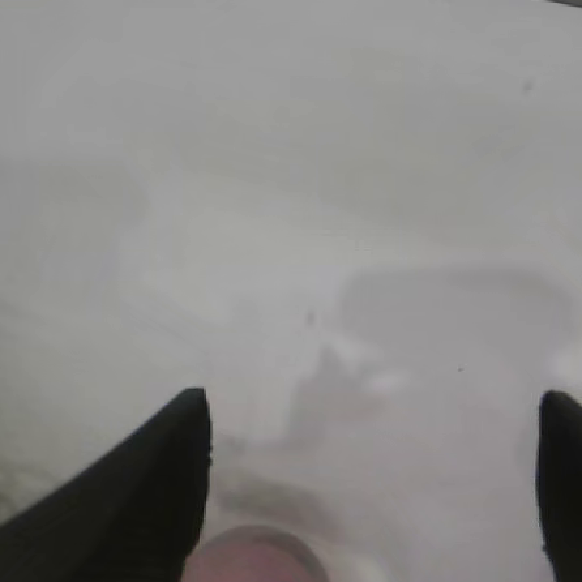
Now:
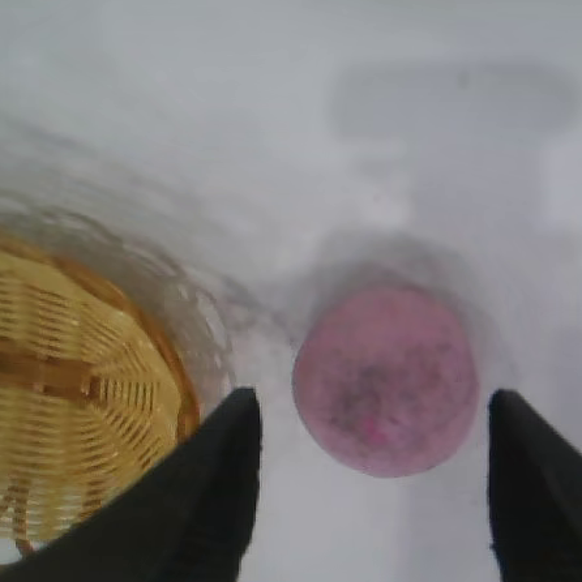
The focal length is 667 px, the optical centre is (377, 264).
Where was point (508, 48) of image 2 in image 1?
[348, 289]
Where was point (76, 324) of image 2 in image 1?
out of view
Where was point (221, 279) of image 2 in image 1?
hidden
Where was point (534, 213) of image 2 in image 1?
[388, 446]
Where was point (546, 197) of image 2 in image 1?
[398, 429]
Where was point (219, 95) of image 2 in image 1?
[79, 351]
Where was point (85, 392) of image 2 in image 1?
out of view
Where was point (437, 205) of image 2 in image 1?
[292, 445]
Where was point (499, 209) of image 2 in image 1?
[353, 444]
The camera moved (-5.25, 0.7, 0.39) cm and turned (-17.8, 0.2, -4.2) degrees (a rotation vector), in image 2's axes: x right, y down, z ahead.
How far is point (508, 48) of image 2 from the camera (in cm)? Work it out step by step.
Match in image 1: (348, 289)
Lens distortion: small
With the camera's turn undone = (348, 289) rotated by (17.8, -0.2, 4.2) degrees = (351, 75)
Shift in x = 351 - 508 = -157 px
Pixels from centre = 351 - 377 = -26 px
Depth = (focal length * move right - pixels from centre * move ahead) / shift = (667 * (-5.25) - (-26) * 0.39) / (-157) = (-3501.75 - (-10.14)) / (-157) = -3491.61 / (-157) = 22.2 cm
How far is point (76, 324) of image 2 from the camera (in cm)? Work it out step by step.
Match in image 1: out of view, so can't triangulate
Estimated depth ≈ 24.3 cm
